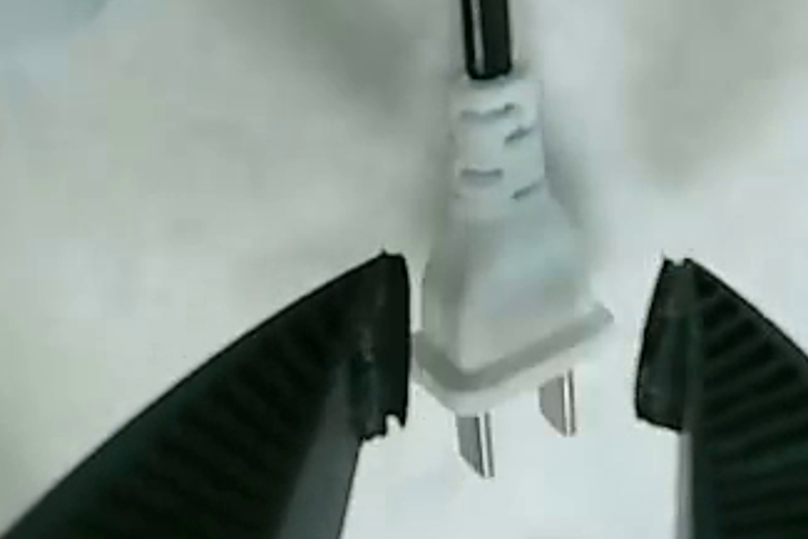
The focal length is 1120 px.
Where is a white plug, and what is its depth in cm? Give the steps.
Position in the image: (510, 319)
Edge pixels: (428, 264), (590, 288)
Size in the image = √((590 - 428)² + (288 - 264)²) = 164 px
Actual size ≈ 2.1 cm
Distance = focal length · actual size / size in the image = 1120 · 2.1 / 164 = 14.3 cm
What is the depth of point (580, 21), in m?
0.126
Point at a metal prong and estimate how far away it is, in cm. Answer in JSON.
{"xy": [555, 396], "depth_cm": 15.4}
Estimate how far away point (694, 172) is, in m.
0.134
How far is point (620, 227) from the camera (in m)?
0.140
